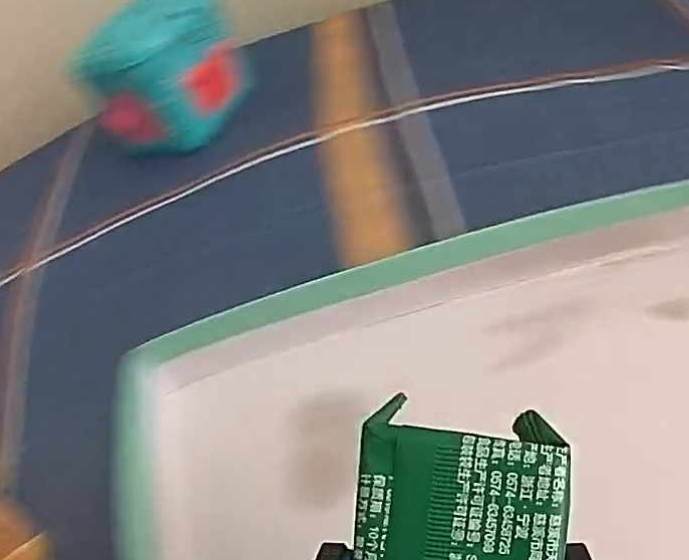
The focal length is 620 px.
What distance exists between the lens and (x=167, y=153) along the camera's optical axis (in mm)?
376

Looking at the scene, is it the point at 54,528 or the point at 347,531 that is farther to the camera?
the point at 54,528

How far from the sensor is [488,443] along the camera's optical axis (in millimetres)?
96

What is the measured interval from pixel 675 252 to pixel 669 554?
124 millimetres

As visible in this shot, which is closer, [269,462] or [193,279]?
[269,462]

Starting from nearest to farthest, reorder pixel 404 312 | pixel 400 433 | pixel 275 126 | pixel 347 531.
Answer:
pixel 400 433, pixel 347 531, pixel 404 312, pixel 275 126

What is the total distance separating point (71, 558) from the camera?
8.83 inches

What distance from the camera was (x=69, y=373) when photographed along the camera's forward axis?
0.285 meters

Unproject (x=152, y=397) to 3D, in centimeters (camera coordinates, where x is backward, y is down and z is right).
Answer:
(-23.7, 4.4, -7.8)

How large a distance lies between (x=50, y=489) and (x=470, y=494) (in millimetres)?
228

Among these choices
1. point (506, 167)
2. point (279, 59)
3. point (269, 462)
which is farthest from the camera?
point (279, 59)

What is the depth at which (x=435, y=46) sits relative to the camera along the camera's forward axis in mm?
362

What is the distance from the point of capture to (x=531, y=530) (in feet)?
0.295

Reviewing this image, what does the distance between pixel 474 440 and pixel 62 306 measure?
284 mm

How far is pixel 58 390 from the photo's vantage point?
28.2 centimetres

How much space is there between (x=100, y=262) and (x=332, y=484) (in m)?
0.197

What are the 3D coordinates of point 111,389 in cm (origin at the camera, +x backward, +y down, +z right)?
(-26.9, 4.6, -10.9)

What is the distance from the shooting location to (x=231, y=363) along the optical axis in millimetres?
250

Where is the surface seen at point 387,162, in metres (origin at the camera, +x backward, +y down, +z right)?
(-0.299, -0.058, 0.020)

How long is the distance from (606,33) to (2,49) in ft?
1.480

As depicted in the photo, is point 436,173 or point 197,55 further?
point 197,55

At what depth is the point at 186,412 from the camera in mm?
246

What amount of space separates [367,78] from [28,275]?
0.234 metres
